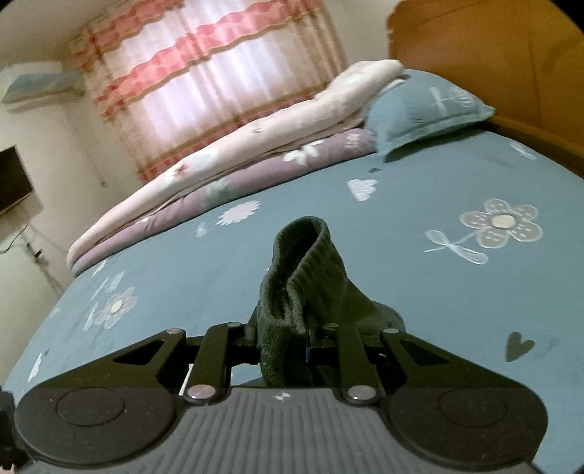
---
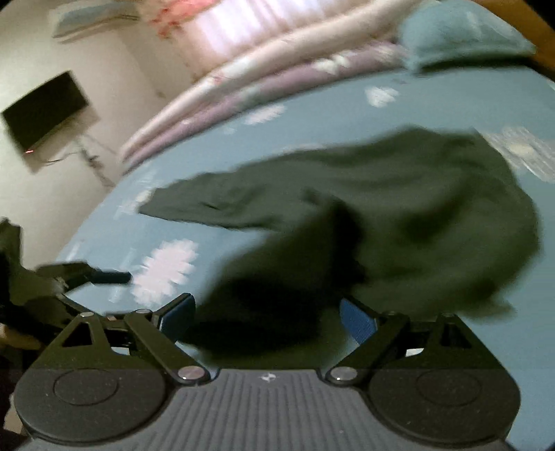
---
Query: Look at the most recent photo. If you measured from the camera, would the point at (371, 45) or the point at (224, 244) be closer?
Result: point at (224, 244)
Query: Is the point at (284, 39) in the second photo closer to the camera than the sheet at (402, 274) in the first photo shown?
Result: No
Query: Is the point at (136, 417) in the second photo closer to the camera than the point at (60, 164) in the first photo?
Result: Yes
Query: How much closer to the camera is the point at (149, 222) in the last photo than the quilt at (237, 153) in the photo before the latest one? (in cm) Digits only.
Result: 27.5
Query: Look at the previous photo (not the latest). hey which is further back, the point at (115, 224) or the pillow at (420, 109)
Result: point at (115, 224)
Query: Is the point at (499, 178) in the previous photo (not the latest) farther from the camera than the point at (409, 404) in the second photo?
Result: Yes
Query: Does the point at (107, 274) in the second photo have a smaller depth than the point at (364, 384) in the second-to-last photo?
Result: No
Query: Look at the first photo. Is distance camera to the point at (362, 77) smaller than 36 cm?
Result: No
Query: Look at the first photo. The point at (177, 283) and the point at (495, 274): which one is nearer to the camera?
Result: point at (495, 274)
